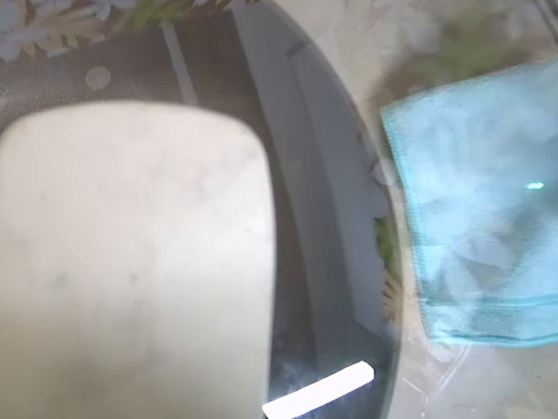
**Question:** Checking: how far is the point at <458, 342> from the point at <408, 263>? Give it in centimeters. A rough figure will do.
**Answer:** 6 centimeters.

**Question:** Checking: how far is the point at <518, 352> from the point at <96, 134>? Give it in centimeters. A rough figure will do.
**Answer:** 39 centimeters.

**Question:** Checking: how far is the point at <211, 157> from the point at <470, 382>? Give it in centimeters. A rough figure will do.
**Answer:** 36 centimeters.

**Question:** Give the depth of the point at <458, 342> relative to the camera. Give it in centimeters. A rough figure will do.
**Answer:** 38 centimeters.

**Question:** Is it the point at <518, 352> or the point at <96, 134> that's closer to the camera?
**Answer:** The point at <96, 134>.

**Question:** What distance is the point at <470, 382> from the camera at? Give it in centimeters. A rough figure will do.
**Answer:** 38 centimeters.

